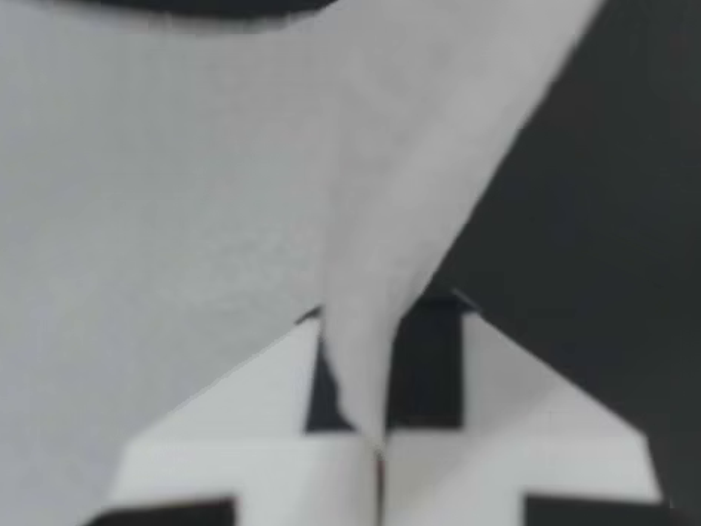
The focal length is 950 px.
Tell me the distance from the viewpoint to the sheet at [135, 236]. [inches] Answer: About 9.4 in from the camera.
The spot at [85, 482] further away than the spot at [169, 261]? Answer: no
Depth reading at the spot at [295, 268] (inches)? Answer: The camera is 9.8 in from the spot at [295, 268].
